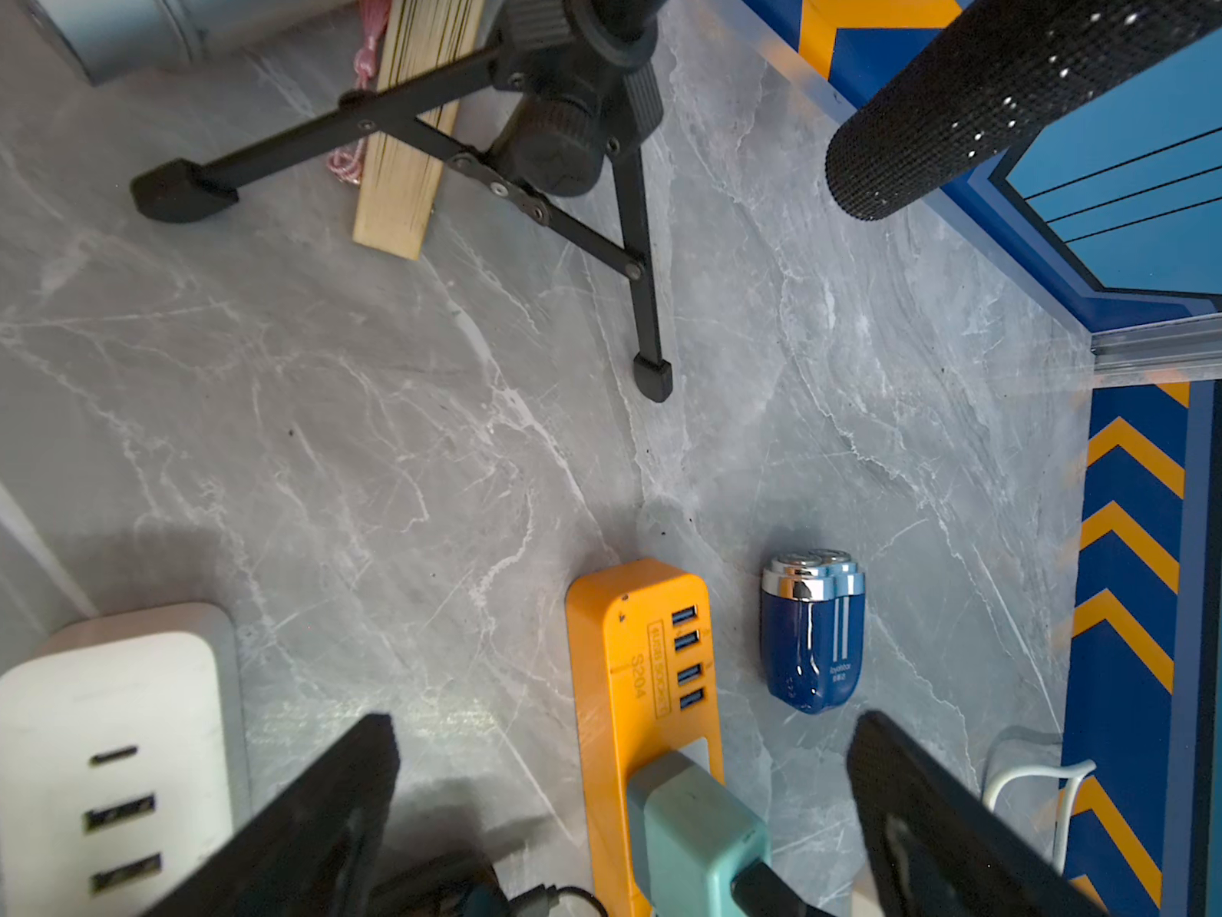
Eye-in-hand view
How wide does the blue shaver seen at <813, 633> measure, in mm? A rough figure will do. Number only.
53
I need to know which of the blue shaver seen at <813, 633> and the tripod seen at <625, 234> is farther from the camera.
blue shaver
